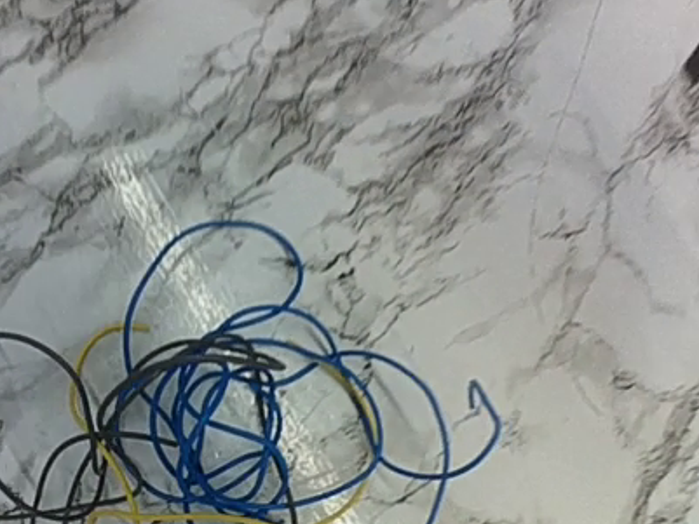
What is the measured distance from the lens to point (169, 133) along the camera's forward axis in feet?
0.701

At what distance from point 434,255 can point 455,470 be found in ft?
0.273

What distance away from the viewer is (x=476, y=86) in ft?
0.825

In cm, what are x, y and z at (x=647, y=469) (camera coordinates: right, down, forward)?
(13.6, 9.1, 23.1)

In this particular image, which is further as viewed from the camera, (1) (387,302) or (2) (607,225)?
(2) (607,225)

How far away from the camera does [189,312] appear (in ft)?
0.659

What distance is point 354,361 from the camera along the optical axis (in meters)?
0.211

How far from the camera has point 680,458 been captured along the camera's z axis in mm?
237

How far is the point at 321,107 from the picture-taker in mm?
231

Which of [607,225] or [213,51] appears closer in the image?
[213,51]

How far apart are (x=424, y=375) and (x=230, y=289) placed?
0.078m

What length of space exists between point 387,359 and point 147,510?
10.2cm

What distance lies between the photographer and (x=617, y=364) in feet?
0.781

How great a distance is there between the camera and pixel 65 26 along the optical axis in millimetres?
213

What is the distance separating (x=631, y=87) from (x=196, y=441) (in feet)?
0.876

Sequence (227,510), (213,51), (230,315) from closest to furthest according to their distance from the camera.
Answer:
(227,510) < (230,315) < (213,51)

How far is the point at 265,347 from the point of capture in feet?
0.667

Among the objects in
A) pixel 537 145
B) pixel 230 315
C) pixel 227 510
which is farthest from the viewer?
pixel 537 145

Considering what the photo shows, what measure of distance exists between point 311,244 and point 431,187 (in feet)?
0.182

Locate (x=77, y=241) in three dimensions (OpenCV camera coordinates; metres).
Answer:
(-0.098, -0.008, 0.196)

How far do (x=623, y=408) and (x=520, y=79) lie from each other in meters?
0.155

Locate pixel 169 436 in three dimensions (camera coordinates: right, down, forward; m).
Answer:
(-0.060, 0.059, 0.185)

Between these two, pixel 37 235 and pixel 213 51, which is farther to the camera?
pixel 213 51
